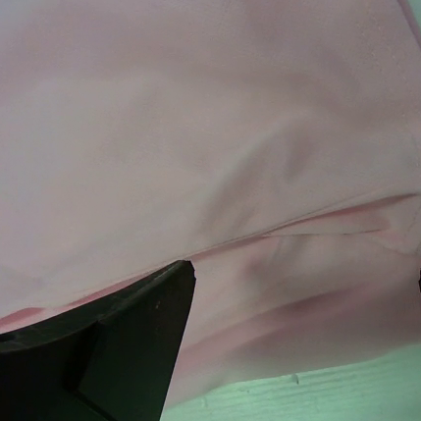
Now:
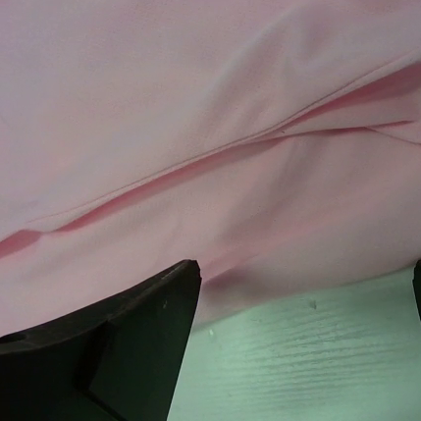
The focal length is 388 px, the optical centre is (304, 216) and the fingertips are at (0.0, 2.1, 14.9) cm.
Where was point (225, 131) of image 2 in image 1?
[218, 231]
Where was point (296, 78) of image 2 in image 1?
[282, 193]
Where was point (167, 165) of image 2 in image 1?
[165, 257]
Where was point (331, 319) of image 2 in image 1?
[312, 393]
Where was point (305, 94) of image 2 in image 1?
[290, 208]
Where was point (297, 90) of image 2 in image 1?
[283, 205]
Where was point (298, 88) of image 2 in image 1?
[284, 203]
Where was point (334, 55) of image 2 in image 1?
[315, 176]
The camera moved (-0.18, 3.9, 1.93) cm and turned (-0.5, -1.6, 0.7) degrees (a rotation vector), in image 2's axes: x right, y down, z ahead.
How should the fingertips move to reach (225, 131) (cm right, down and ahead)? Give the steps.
Same point in image 1: (218, 231)
Lens distortion: small
With the camera's turn undone = (218, 231) rotated by (0.5, 1.6, -0.7) degrees = (229, 229)
Disparity in y = 229 - 131 = 98 px
Pixels from centre = 229 - 216 = 13 px
Depth = (focal length · move down - pixels from centre · move ahead) / disparity = (388 · 3.9 - 13 · 1.93) / 98 = (1513.2 - 25.09) / 98 = 1488.11 / 98 = 15.2 cm
Right of the camera = (x - centre x) · depth / focal length = (225 - 304) · 15.2 / 388 = -3.1 cm
Down from the camera = (y - centre y) · depth / focal length = (131 - 216) · 15.2 / 388 = -3.3 cm
Offset = (right, down, depth) - fingertips = (-3.1, -3.3, 15.2) - (0.0, 2.1, 14.9) = (-3.1, -5.4, 0.3) cm
Is that point where the fingertips would close? no
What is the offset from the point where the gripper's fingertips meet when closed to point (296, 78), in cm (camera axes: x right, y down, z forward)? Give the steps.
Same point in image 1: (282, 193)
Lens distortion: small
With the camera's turn undone = (282, 193) rotated by (0.5, 1.6, -0.7) degrees = (293, 190)
Disparity in y = 190 - 78 = 112 px
Pixels from centre = 190 - 216 = -26 px
Depth = (focal length · move down - pixels from centre · move ahead) / disparity = (388 · 3.9 - (-26) · 1.93) / 112 = (1513.2 - (-50.18)) / 112 = 1563.38 / 112 = 14.0 cm
Right of the camera = (x - centre x) · depth / focal length = (296 - 304) · 14.0 / 388 = -0.3 cm
Down from the camera = (y - centre y) · depth / focal length = (78 - 216) · 14.0 / 388 = -5.0 cm
Offset = (right, down, depth) - fingertips = (-0.3, -5.0, 14.0) - (0.0, 2.1, 14.9) = (-0.3, -7.1, -0.9) cm
Is that point where the fingertips would close? no
